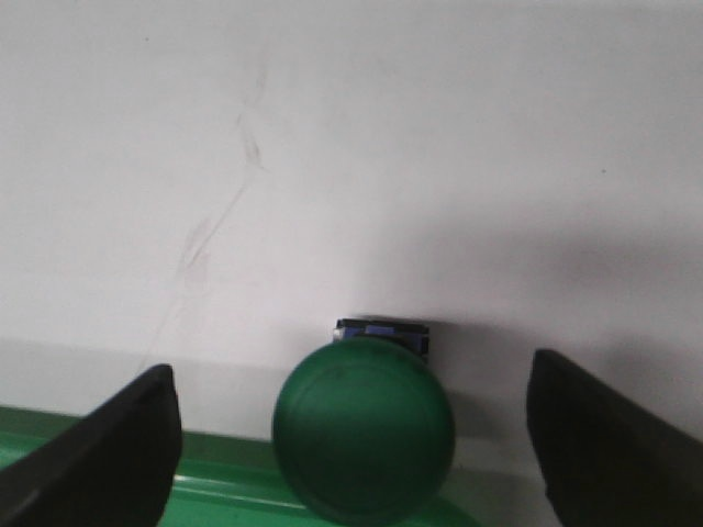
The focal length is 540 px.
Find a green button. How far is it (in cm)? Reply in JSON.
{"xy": [365, 423], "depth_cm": 11.7}
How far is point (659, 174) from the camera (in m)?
0.188
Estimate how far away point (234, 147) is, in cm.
20.5
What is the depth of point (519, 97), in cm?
19.5
